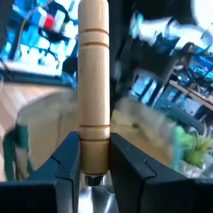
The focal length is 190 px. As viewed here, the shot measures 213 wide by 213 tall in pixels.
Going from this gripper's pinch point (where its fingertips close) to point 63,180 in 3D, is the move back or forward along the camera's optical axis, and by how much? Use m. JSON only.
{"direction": "back", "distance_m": 0.054}

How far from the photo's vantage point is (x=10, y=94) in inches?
21.90

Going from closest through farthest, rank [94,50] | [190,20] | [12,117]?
[94,50] → [190,20] → [12,117]

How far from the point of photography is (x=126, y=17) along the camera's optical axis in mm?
244

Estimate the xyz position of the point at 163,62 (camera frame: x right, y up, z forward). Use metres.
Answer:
(0.068, 0.053, 0.246)

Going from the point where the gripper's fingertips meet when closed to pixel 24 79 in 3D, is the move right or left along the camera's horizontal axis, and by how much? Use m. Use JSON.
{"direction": "left", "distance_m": 0.294}

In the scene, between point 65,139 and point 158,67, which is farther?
point 158,67

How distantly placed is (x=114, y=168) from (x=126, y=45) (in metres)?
0.197

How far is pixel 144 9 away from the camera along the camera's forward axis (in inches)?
9.17

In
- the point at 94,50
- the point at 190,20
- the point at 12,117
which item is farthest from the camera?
the point at 12,117

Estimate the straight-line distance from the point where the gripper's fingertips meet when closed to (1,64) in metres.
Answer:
0.669

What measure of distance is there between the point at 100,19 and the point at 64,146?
0.062 m

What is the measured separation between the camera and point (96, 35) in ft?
0.299

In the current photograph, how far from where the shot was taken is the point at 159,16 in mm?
234

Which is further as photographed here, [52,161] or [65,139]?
[65,139]

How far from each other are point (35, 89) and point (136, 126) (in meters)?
0.524

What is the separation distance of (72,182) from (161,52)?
22.4 centimetres

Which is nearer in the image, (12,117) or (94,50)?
(94,50)

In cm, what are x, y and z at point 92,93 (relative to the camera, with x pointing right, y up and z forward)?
(-0.7, 0.6, 9.2)

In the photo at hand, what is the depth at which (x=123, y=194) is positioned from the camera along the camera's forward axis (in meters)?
0.076

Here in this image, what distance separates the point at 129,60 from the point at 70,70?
9.1 centimetres

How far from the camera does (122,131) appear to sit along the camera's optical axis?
242 mm

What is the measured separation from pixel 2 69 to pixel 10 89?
97 mm

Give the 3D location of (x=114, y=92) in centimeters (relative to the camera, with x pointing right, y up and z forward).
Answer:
(0.9, 1.9, 25.4)

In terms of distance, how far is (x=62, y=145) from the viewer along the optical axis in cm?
8.4

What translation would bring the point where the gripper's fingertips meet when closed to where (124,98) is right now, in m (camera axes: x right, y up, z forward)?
(0.028, 0.029, 0.150)

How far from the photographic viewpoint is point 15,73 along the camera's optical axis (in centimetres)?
65.9
